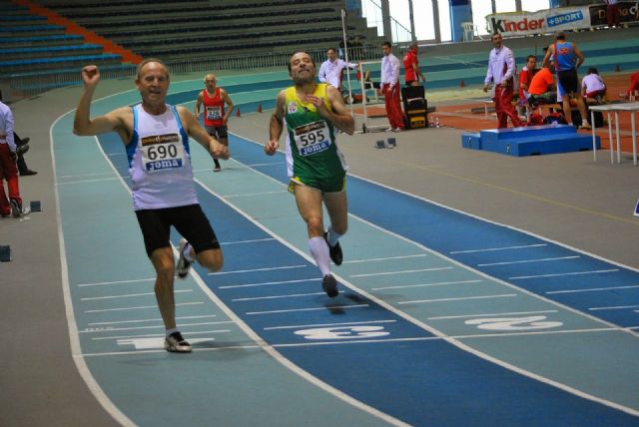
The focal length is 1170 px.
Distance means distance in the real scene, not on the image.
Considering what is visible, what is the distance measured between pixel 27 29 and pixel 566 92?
26.4 m

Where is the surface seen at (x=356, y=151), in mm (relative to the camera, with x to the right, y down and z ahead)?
(725, -1208, 22688)

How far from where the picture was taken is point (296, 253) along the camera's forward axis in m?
12.0

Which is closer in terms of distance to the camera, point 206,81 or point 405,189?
point 405,189

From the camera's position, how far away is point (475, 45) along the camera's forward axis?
50.8m

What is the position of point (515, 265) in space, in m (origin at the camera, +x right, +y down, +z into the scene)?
(1.78, 0.47, 10.61)

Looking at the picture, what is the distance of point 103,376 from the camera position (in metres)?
7.34

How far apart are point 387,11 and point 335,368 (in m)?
48.8

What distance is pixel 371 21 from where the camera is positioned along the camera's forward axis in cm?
4953

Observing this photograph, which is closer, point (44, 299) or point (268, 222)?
point (44, 299)

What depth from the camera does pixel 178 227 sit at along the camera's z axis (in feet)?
26.7

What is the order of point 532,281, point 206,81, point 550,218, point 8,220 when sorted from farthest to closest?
point 206,81 → point 8,220 → point 550,218 → point 532,281

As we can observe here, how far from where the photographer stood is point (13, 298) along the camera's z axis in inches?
410

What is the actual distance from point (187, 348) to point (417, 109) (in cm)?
1883

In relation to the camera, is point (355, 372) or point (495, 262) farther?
point (495, 262)

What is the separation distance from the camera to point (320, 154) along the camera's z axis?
9617 millimetres

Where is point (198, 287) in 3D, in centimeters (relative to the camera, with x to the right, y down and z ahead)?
(-110, 67, 1062)

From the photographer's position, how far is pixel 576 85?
21938 millimetres

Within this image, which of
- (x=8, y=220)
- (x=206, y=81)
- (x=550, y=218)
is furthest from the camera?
(x=206, y=81)

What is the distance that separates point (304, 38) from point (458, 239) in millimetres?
35883

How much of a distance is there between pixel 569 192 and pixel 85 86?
901 cm

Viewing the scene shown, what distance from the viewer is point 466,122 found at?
27281 mm

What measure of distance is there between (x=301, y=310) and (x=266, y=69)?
35857mm
